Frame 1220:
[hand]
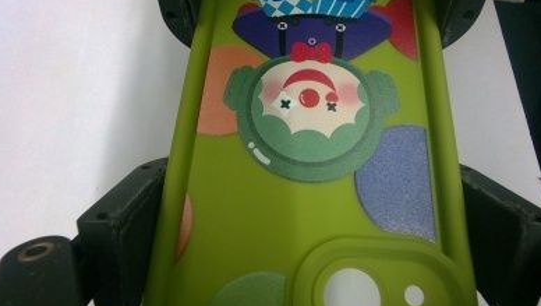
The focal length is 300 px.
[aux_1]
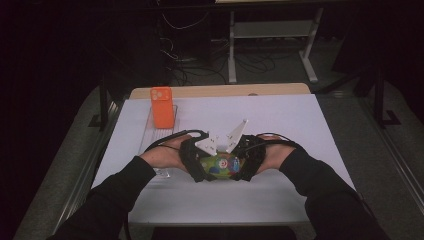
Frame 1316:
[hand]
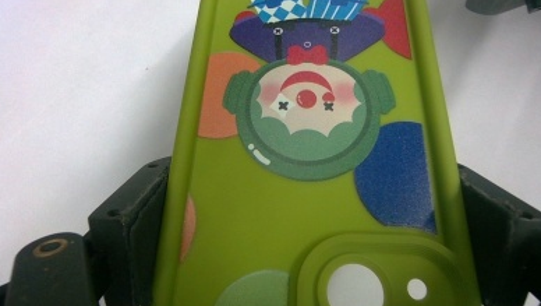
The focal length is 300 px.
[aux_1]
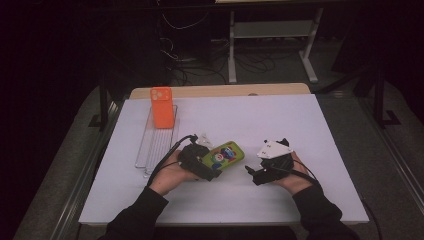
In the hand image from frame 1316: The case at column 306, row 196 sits 7 cm from the camera.
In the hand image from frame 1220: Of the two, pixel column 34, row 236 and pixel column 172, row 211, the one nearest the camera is pixel column 172, row 211.
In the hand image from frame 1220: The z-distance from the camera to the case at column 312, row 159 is 7 cm.
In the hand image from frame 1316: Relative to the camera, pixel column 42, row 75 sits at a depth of 16 cm.
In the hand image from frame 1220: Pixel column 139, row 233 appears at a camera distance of 6 cm.
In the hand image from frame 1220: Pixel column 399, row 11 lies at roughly 8 cm from the camera.
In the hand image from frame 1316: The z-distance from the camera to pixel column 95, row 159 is 15 cm.
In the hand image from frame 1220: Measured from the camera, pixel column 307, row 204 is 7 cm away.
